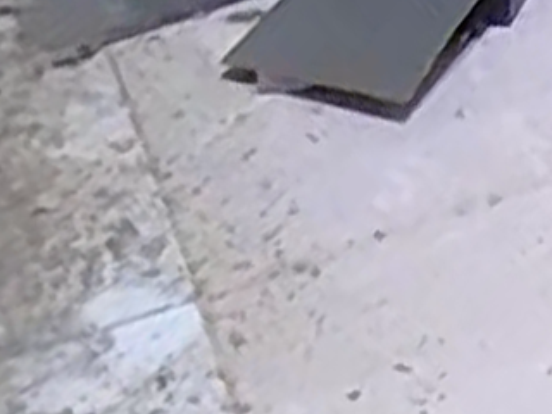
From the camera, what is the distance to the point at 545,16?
794 millimetres

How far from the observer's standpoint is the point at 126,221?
0.69 metres

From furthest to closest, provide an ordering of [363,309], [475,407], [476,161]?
[476,161], [363,309], [475,407]

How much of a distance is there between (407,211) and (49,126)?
250 mm

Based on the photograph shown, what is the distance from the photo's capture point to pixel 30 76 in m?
0.84

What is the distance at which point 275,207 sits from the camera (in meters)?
0.68

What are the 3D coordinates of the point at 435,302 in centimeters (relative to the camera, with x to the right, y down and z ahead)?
(7.7, 4.6, 59.7)

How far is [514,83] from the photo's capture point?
0.74 meters

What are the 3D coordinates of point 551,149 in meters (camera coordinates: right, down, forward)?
(0.152, -0.032, 0.679)

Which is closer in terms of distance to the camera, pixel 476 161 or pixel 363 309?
pixel 363 309

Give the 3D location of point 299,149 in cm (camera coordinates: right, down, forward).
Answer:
(1.4, -3.3, 71.9)

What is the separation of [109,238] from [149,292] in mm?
55

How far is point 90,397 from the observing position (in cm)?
58.9

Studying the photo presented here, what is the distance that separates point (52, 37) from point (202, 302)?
1.051 ft

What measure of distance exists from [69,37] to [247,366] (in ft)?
1.19

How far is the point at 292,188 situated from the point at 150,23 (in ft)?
0.80

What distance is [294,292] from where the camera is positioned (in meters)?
0.63

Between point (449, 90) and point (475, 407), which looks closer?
point (475, 407)

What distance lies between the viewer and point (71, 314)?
64.1 cm

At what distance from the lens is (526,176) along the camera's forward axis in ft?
2.17

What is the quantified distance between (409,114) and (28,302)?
0.23m

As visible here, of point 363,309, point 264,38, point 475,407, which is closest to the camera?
point 475,407

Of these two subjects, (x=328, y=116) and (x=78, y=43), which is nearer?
(x=328, y=116)
